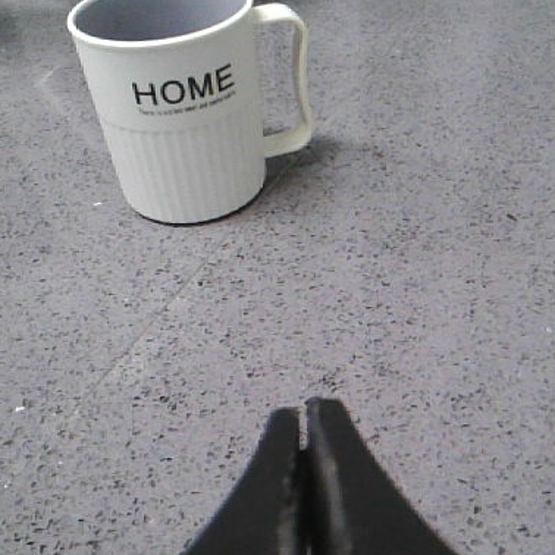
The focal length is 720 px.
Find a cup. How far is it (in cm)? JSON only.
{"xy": [168, 50], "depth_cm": 28.2}
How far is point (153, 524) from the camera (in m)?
0.232
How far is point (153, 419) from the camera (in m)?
0.265
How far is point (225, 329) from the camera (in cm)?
29.8
